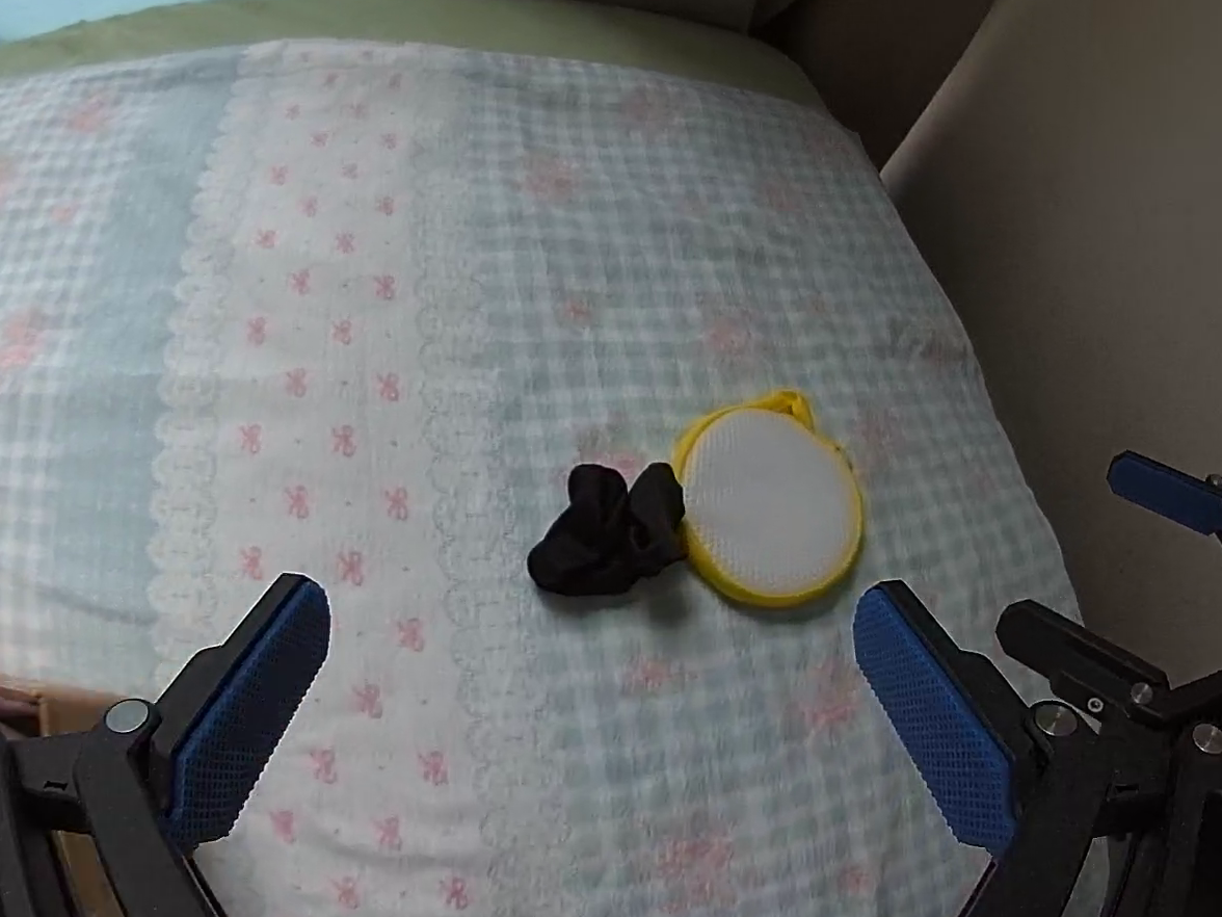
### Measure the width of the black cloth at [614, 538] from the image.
2.2 in

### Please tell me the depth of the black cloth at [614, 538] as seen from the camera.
10.8 in

